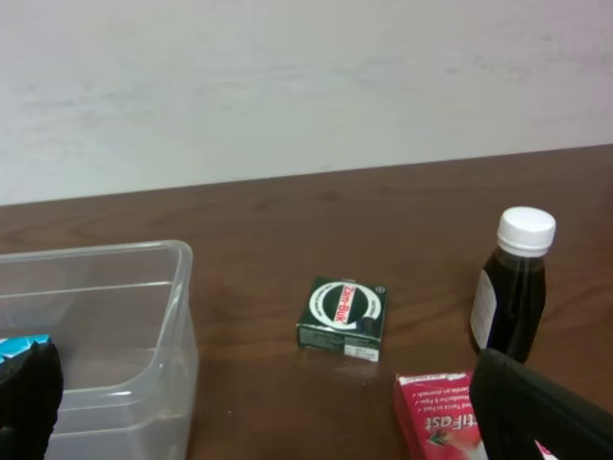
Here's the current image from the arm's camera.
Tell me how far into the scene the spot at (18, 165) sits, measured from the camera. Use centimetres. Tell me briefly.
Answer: The z-distance from the camera to the spot at (18, 165) is 54.7 cm.
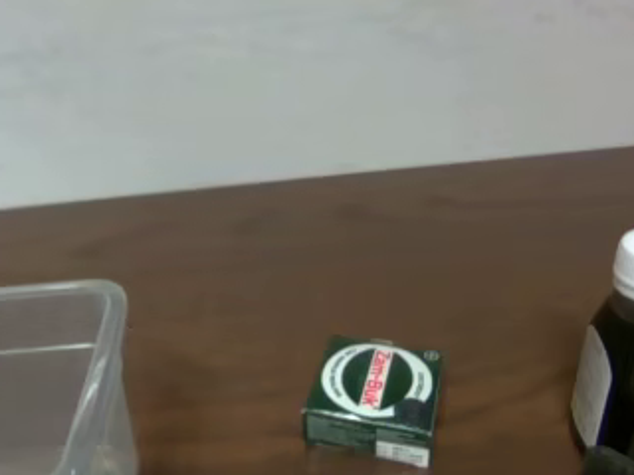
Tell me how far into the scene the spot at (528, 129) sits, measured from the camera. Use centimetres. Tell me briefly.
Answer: The z-distance from the camera to the spot at (528, 129) is 62.3 cm.
